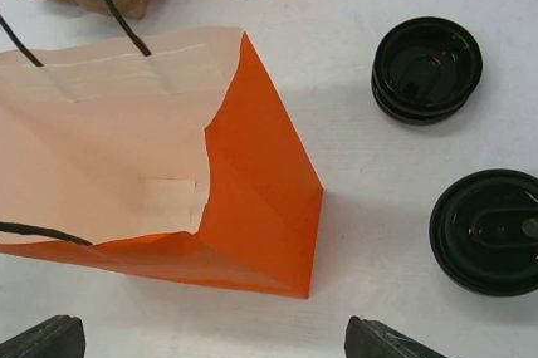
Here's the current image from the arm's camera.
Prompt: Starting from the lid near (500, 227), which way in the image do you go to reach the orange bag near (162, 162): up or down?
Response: up

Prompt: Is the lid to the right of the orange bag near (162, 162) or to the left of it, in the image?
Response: right

